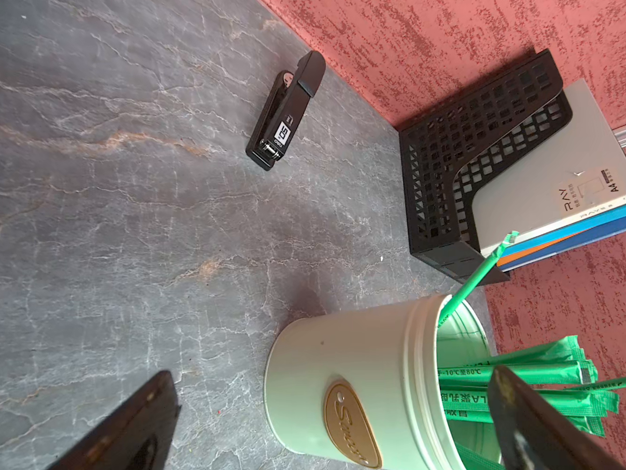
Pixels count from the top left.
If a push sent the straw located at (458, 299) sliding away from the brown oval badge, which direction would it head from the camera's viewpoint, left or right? right
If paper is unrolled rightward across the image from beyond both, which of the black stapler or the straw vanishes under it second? the straw
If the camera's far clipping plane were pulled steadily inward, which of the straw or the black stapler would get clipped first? the black stapler
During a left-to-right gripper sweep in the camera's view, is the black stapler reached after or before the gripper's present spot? before
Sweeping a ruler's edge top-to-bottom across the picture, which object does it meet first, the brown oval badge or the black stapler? the black stapler
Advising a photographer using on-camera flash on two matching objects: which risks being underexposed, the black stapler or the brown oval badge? the black stapler
